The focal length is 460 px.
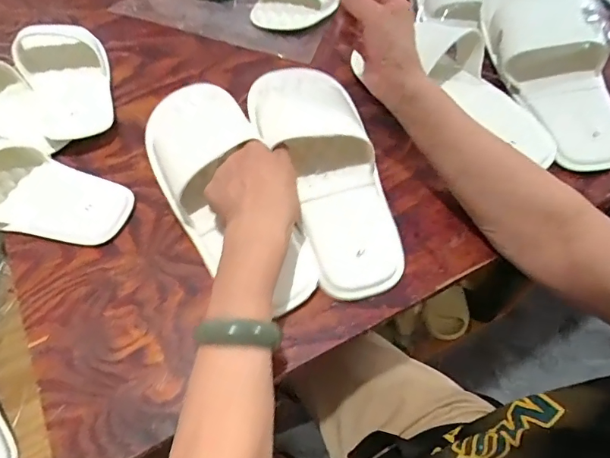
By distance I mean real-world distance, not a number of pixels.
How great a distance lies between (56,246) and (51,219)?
29 mm

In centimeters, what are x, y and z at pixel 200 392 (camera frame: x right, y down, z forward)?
(-7.2, 11.2, 31.3)

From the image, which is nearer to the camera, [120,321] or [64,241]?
[120,321]

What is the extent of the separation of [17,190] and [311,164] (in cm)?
30.3

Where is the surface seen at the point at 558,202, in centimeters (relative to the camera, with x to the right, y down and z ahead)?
(22.0, -2.3, 39.5)

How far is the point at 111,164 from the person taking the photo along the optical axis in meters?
0.499

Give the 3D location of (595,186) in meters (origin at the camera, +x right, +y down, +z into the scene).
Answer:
(0.315, -0.046, 0.494)

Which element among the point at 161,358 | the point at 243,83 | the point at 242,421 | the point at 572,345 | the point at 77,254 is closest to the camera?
the point at 242,421

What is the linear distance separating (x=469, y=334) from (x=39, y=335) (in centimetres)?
96.1

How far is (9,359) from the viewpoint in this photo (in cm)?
44.2

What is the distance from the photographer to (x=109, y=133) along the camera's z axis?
1.698 feet

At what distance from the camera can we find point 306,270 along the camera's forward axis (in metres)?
0.416

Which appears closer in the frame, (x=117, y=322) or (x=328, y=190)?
(x=117, y=322)

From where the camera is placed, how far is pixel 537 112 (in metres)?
0.534

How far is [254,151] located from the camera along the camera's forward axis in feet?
1.305

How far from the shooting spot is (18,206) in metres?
0.457

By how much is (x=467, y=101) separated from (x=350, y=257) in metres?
0.257

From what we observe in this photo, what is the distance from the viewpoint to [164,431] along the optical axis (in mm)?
355

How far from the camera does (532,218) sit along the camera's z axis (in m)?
0.399

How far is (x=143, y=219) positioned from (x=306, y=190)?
169mm

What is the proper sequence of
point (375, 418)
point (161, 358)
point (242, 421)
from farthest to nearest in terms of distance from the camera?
point (375, 418) > point (161, 358) > point (242, 421)

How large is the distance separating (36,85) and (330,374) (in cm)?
48.6

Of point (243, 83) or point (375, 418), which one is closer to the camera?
point (375, 418)
